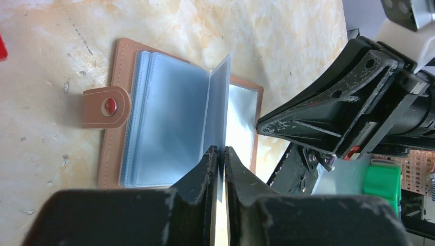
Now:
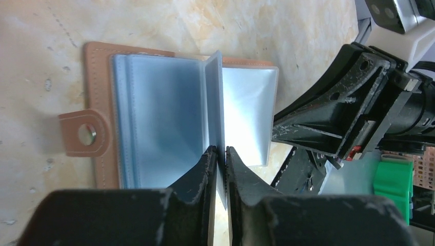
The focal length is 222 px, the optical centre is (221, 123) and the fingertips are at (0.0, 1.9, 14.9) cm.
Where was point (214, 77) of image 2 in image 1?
[221, 80]
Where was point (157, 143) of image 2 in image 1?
[160, 139]
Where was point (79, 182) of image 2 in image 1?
[91, 177]
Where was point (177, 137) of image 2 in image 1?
[180, 137]
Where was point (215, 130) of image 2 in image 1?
[215, 132]
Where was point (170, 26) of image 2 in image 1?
[174, 36]
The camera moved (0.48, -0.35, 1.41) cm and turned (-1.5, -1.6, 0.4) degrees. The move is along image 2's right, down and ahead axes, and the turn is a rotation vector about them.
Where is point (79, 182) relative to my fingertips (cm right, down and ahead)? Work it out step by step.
Same point in image 1: (91, 177)
Lens distortion: small
With the camera's turn undone = (91, 177) rotated by (1.5, 1.6, -0.4) degrees = (100, 171)
Parallax in x = 100 - 79 = 21 px
Pixels from centre = 100 - 221 = -121 px
Depth = (focal length · move right - pixels from centre · move ahead) / parallax = (222 · 0.48 - (-121) · 1.41) / 21 = (106.56 - (-170.61)) / 21 = 277.17 / 21 = 13.2 cm
Right of the camera = (x - centre x) · depth / focal length = (79 - 221) · 13.2 / 222 = -8.4 cm
Down from the camera = (y - centre y) · depth / focal length = (182 - 123) · 13.2 / 222 = 3.5 cm
From the fingertips = (right, down, depth) - fingertips = (-8.4, 3.5, 13.2) - (0.0, 1.9, 14.9) = (-8.4, 1.6, -1.7) cm
Between the fingers? no
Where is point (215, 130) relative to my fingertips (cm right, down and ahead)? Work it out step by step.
Same point in image 1: (215, 132)
Lens distortion: small
With the camera's turn undone = (215, 132) rotated by (1.5, 1.6, -0.4) degrees = (221, 126)
Parallax in x = 221 - 215 = 6 px, too small to triangulate
Depth by eye ≈ 15.1 cm
Right of the camera = (x - centre x) · depth / focal length = (215 - 221) · 15.1 / 222 = -0.4 cm
Down from the camera = (y - centre y) · depth / focal length = (130 - 123) · 15.1 / 222 = 0.5 cm
From the fingertips = (right, down, depth) - fingertips = (-0.4, 0.5, 15.1) - (0.0, 1.9, 14.9) = (-0.4, -1.4, 0.2) cm
Between the fingers? maybe
